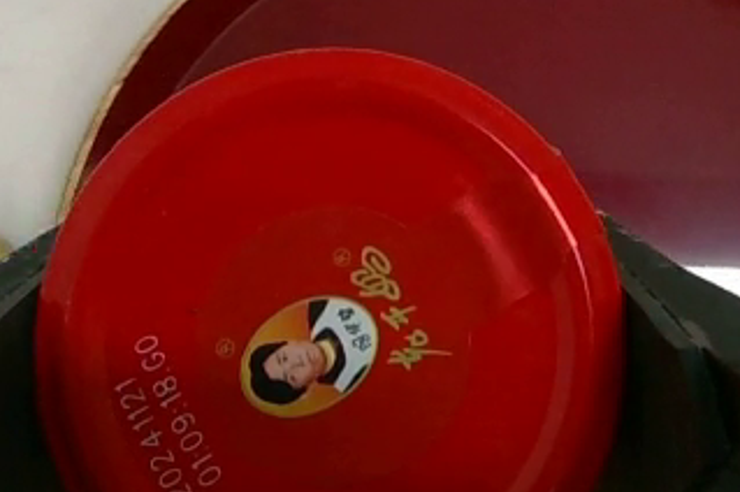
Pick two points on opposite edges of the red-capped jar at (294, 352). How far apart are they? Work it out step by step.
Real size ≈ 6.3 cm
Edges: (38, 352), (620, 352)
Size in pixels = 620 - 38 = 582 px
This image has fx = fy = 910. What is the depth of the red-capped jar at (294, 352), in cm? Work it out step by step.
Depth = focal length * real size / size in pixels = 910 * 6.3 / 582 = 9.9 cm
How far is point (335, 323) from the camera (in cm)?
9.7
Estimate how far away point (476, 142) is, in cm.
10.1
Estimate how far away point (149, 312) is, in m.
0.10
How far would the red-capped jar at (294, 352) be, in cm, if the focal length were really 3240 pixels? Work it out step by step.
Depth = focal length * real size / size in pixels = 3240 * 6.3 / 582 = 35.1 cm
